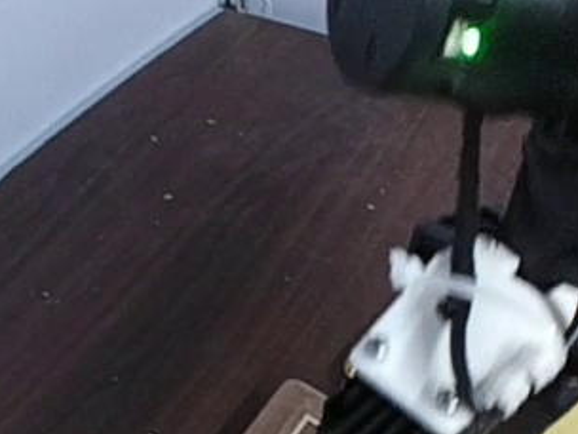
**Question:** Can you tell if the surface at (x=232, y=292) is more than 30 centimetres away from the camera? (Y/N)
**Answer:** Y.

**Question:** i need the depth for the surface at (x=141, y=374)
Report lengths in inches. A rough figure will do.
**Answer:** 17 inches.

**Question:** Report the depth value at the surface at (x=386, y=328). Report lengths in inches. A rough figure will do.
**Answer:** 7 inches.

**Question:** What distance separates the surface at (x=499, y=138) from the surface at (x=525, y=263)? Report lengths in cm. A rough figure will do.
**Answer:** 46 centimetres.

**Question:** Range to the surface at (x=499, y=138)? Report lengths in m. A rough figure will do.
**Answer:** 0.62 metres.

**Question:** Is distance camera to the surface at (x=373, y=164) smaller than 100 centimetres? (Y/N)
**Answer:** Y.

